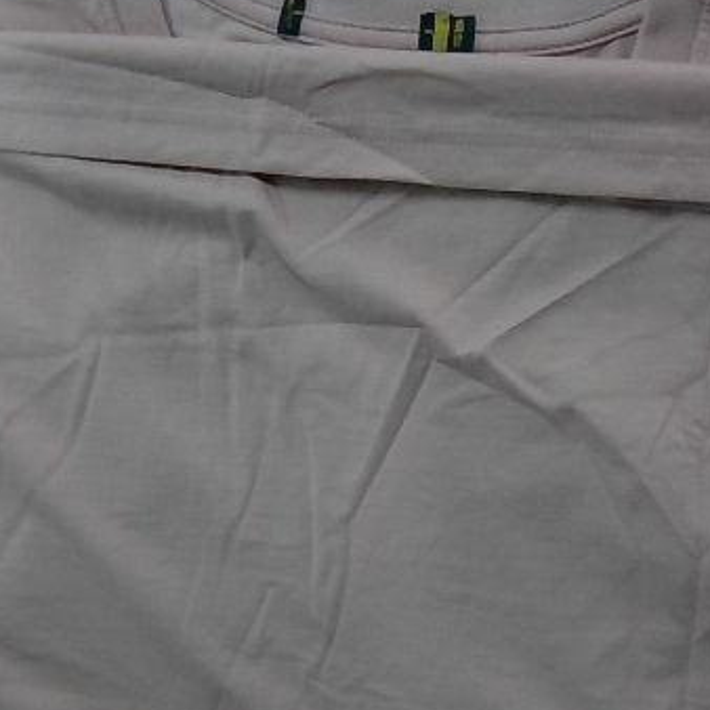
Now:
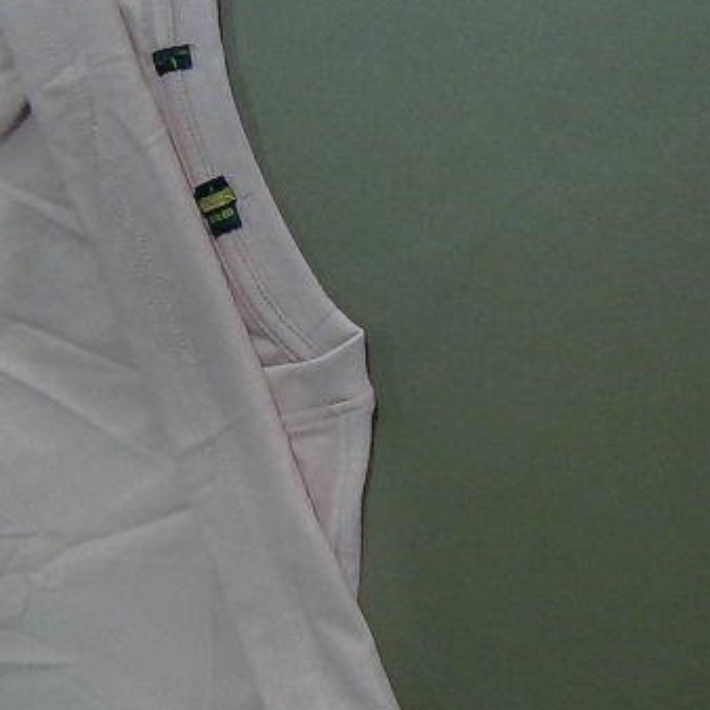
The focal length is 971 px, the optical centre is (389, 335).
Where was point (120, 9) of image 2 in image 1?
out of view
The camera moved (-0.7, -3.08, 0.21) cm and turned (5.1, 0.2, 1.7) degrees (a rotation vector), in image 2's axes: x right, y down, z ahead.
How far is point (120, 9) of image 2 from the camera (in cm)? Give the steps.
Match in image 1: out of view, so can't triangulate
Depth by eye ≈ 31.9 cm
